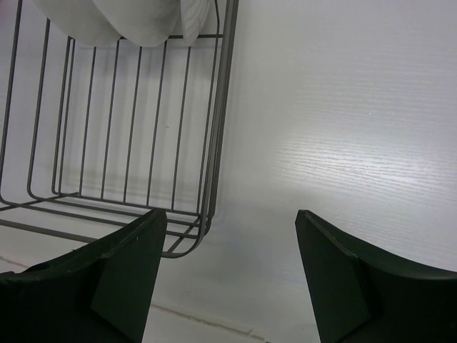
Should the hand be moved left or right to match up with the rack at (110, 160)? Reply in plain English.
Left, as far as I can tell.
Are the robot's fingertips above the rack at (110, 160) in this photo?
No.
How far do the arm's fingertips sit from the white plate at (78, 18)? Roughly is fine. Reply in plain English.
9 inches away.
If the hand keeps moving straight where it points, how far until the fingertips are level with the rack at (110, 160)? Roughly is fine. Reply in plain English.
Approx. 6 inches.
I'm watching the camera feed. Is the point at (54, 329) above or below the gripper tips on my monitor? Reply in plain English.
The point at (54, 329) appears below the gripper tips in the shot.
